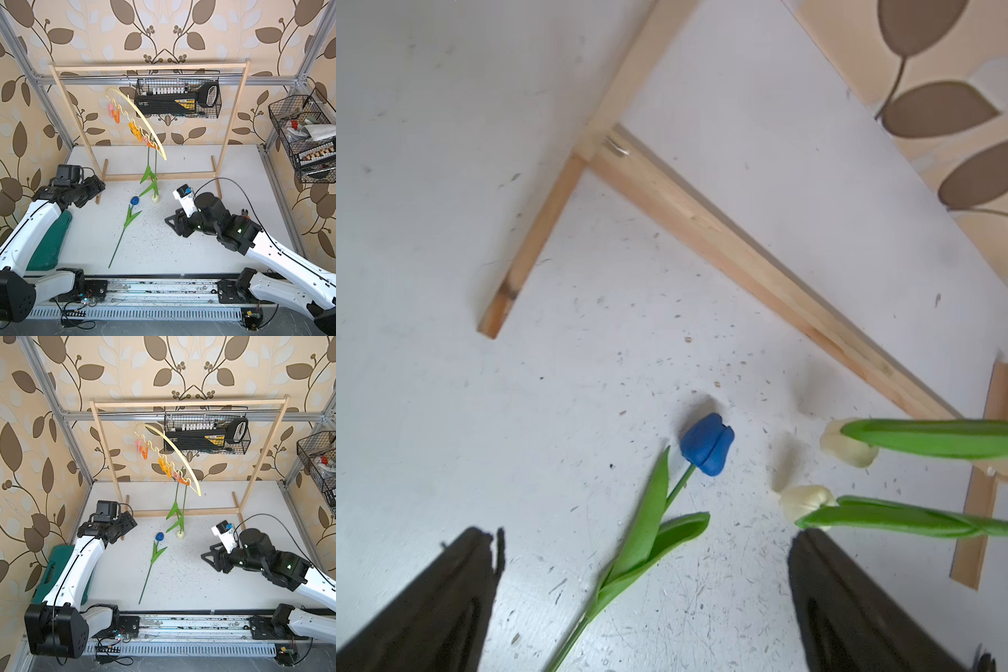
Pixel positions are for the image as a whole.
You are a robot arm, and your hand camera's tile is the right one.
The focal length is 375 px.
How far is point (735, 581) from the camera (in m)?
0.320
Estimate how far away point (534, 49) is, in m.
0.262
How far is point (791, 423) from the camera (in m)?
0.352
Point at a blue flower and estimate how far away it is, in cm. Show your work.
Location: (708, 445)
Endpoints: (693, 464), (725, 425)
Apparent size = √((725 − 693)² + (464 − 425)²) = 50 px
Actual size ≈ 3.7 cm
Depth = focal length × actual size ÷ apparent size = 375 × 3.7 ÷ 50 = 27.8 cm
